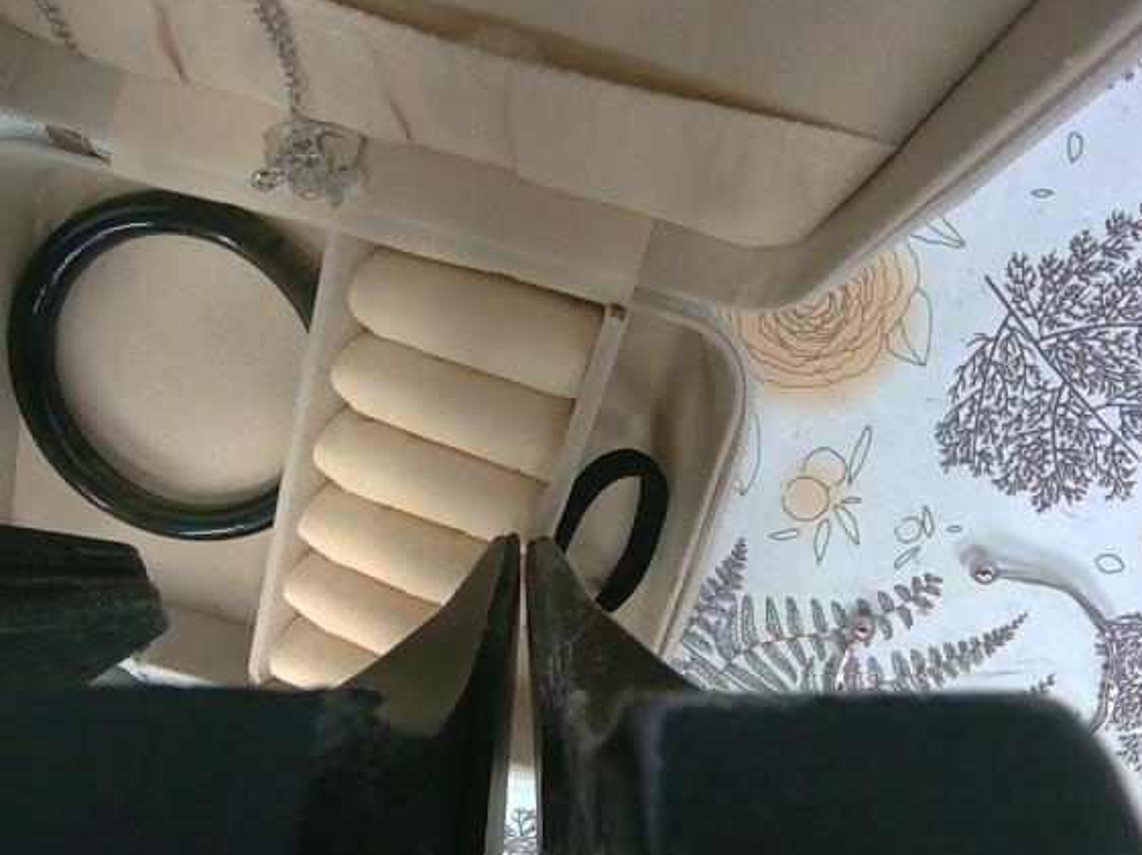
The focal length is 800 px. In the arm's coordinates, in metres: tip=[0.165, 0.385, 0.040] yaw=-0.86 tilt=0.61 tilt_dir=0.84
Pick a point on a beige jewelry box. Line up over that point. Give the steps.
Beige jewelry box: pixel (649, 141)
Spot straight below the gripper: (538, 501)
Offset right in the image ≈ 0.020 m
Offset up in the image ≈ 0.071 m
Image right, in the arm's axes = (cos(yaw), sin(yaw)) = (cos(-0.86), sin(-0.86)) = (0.652, -0.758)
Image up, in the arm's axes = (-sin(yaw), cos(yaw)) = (0.758, 0.652)
Move = offset right × image right + offset up × image up = 0.020 × (0.652, -0.758) + 0.071 × (0.758, 0.652) = (0.067, 0.031) m
Goal = tip + move = (0.165, 0.385) + (0.067, 0.031) = (0.232, 0.416) m
Distance to move = √(0.067² + 0.031²) = 0.074 m
Lined up to begin with (within 0.02 m)? 0.074 ≥ 0.02, so no
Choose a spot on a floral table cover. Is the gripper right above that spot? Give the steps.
Floral table cover: pixel (960, 405)
Spot straight below the gripper: (538, 501)
Offset right in the image ≈ 0.090 m
Offset up in the image ≈ 0.023 m
Image right, in the arm's axes = (cos(yaw), sin(yaw)) = (cos(-0.86), sin(-0.86)) = (0.652, -0.758)
Image up, in the arm's axes = (-sin(yaw), cos(yaw)) = (0.758, 0.652)
Move = offset right × image right + offset up × image up = 0.090 × (0.652, -0.758) + 0.023 × (0.758, 0.652) = (0.076, -0.053) m
Goal = tip + move = (0.165, 0.385) + (0.076, -0.053) = (0.241, 0.332) m
Distance to move = √(0.076² + (-0.053)²) = 0.093 m
Lined up (within 0.02 m)? 0.093 ≥ 0.02, so no
